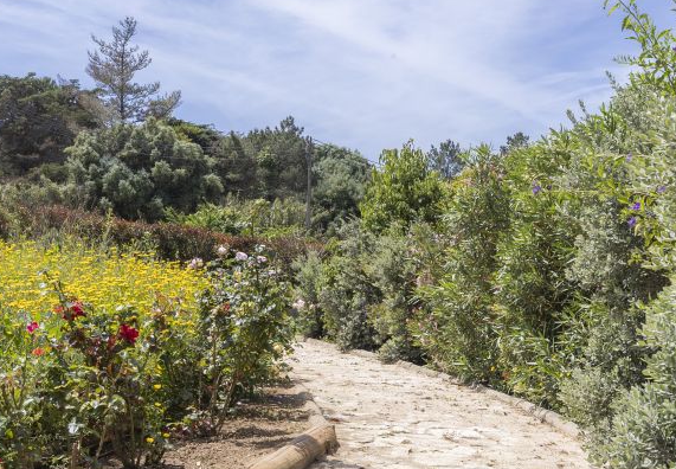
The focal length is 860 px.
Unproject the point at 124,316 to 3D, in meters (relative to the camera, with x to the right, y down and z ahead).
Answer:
(-1.27, 0.49, 5.13)

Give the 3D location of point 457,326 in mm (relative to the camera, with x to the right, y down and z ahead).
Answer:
(1438, 1105, 10254)

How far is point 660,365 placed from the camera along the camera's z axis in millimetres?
3321

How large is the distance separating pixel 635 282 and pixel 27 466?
12.9ft

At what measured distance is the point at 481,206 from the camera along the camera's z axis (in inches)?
399

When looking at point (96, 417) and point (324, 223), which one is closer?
point (96, 417)

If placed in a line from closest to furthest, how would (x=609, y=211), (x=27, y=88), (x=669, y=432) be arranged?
(x=669, y=432) → (x=609, y=211) → (x=27, y=88)

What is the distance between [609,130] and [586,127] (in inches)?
11.5

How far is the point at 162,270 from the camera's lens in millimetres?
10962

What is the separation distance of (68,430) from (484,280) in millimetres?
6185

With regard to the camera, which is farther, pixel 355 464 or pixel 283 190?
pixel 283 190

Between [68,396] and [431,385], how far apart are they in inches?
247

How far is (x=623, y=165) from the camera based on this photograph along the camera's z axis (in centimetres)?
592

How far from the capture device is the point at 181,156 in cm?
3156

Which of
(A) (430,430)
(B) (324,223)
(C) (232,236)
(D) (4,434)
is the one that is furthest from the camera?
(B) (324,223)

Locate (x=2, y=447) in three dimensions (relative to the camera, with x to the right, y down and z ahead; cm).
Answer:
(-185, 118, 477)

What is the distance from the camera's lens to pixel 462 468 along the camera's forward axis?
6132mm

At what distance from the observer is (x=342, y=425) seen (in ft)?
24.6

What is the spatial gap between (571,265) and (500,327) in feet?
8.22

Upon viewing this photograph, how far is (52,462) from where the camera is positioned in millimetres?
5075

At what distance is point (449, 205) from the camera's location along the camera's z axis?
37.7 feet

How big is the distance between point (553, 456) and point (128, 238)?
14.0m

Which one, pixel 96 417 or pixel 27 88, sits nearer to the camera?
pixel 96 417
